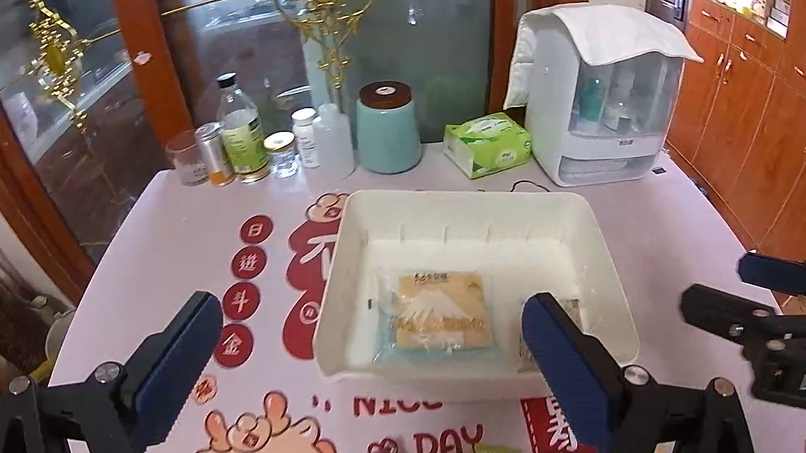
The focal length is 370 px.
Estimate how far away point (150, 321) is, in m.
0.425
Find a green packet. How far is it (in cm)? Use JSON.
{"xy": [484, 145], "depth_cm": 57.5}
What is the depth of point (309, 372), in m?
0.370
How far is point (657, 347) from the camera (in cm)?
32.1
